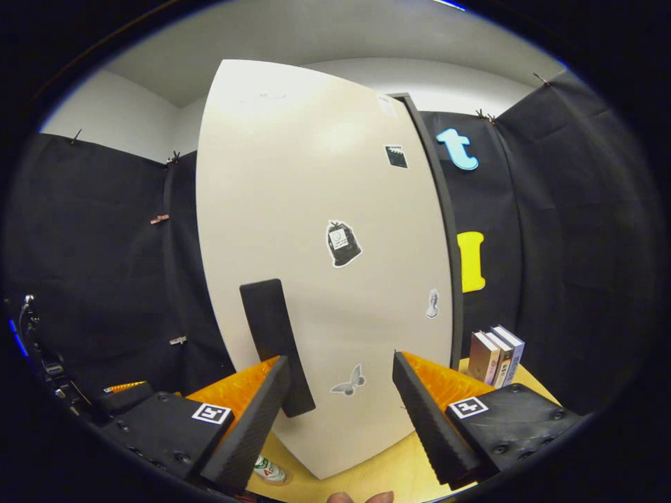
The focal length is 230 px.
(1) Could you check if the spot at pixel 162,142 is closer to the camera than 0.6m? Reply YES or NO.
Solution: NO.
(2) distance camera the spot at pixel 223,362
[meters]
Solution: 0.77
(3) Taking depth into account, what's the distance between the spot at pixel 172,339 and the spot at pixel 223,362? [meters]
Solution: 0.26
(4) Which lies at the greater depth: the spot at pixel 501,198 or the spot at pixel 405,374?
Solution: spot at pixel 501,198
